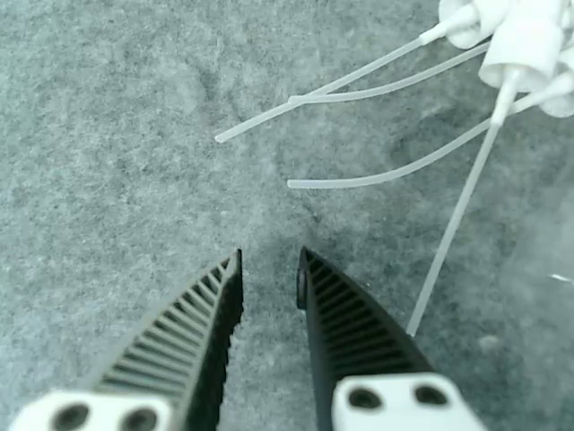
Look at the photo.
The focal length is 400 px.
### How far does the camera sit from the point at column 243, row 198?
Roughly 0.152 m.

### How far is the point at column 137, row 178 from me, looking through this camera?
Roughly 0.157 m.

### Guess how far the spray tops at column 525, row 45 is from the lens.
Roughly 0.135 m.

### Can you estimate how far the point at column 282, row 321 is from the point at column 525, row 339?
Roughly 0.082 m.

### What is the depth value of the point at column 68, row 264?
Roughly 0.153 m.

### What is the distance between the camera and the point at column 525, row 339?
Roughly 0.136 m.

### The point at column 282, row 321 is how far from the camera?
Roughly 0.143 m.

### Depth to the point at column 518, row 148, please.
Roughly 0.148 m.

